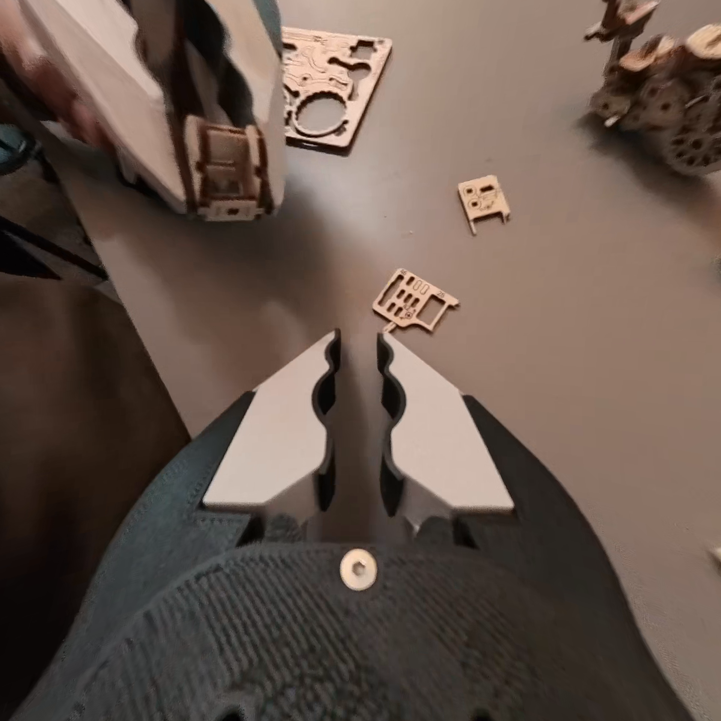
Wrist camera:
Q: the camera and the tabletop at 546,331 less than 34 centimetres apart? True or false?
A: True
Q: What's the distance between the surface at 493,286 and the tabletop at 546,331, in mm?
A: About 35 millimetres
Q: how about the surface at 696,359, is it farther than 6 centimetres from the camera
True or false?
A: True
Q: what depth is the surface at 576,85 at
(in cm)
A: About 18.1 centimetres
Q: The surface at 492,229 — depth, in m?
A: About 0.168 metres
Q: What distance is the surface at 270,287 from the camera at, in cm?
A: About 17.6 centimetres
